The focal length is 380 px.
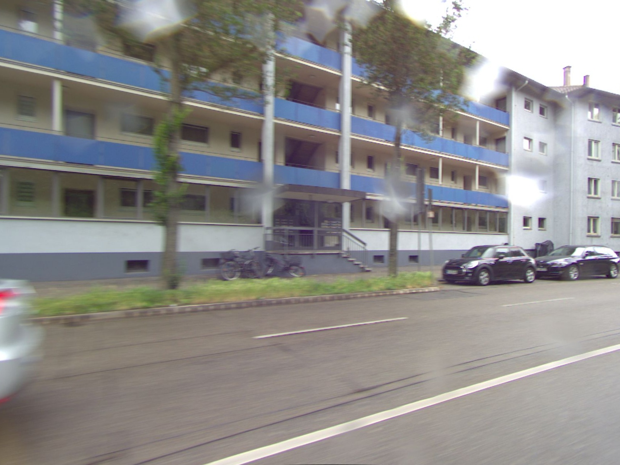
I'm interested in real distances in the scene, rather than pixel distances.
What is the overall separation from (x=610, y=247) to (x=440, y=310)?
1112 inches

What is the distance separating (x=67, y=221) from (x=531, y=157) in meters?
27.4

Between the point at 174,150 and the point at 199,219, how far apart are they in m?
5.32

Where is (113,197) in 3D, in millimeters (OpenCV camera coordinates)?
(-6870, -1202, 13886)

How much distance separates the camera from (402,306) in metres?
8.32

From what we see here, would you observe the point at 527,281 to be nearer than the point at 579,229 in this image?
Yes

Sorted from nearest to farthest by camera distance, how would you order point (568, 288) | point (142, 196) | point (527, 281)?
point (568, 288), point (527, 281), point (142, 196)

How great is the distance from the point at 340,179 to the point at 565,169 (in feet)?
64.9

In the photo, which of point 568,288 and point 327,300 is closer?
point 327,300

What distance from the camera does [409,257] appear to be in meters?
20.0

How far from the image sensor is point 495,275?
13.6 meters

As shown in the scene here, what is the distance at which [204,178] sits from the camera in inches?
558

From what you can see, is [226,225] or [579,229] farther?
[579,229]

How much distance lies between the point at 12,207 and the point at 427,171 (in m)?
19.3

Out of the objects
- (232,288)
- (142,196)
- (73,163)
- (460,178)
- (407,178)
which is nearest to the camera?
(232,288)

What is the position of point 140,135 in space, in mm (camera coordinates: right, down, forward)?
(-6150, -3395, 14333)

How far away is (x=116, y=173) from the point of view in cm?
1283

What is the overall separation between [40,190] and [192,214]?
4778mm

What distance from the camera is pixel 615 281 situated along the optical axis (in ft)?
43.3

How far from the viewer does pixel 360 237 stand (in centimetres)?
1813

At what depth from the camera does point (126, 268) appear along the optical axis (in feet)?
42.8

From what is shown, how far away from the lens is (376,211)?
20265 millimetres

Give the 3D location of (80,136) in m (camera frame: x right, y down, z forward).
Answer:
(-7.04, -2.84, 12.22)
